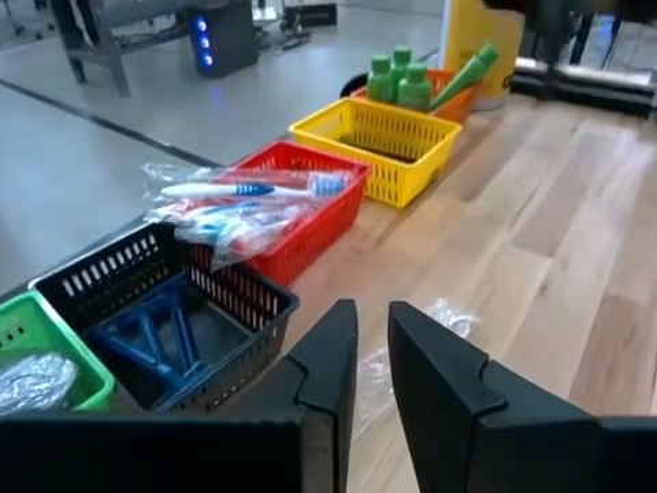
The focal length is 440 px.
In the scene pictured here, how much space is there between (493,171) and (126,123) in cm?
282.5

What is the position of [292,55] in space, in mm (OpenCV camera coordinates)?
(-305, -1603, 3729)

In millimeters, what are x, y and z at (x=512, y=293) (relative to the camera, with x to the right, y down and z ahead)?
(145, 37, 347)

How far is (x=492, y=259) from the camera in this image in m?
0.380

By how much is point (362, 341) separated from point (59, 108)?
3.493 meters

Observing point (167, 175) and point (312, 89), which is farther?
point (312, 89)

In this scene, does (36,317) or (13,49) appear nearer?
(36,317)

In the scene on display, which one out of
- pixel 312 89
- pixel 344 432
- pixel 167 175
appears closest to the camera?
pixel 344 432

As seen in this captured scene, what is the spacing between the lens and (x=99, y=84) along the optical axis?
3407mm

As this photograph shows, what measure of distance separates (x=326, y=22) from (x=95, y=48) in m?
2.103

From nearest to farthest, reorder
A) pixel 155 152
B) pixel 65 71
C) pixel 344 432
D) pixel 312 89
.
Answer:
pixel 344 432
pixel 155 152
pixel 312 89
pixel 65 71

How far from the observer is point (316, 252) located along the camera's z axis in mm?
391

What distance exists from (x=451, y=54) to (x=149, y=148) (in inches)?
90.50

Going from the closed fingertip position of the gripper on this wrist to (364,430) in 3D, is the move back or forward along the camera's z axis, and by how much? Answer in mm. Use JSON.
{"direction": "forward", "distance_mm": 157}

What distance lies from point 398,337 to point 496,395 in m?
0.030

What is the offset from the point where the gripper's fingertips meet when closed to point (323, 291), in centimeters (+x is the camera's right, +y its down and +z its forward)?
(-1.5, 1.6, 25.2)

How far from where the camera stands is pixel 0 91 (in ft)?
11.132

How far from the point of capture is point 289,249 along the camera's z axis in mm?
346

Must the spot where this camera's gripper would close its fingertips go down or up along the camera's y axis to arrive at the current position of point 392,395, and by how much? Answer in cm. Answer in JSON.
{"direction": "down", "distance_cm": 7.6}

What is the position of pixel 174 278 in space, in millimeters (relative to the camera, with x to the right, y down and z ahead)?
(-125, 26, 361)

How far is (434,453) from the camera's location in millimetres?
73

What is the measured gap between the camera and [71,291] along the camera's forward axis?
1.044 ft

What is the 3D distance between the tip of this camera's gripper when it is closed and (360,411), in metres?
0.187

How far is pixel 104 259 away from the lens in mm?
331

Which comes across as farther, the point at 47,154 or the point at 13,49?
the point at 13,49

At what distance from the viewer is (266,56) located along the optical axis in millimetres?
3762

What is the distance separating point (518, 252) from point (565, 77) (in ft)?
1.439
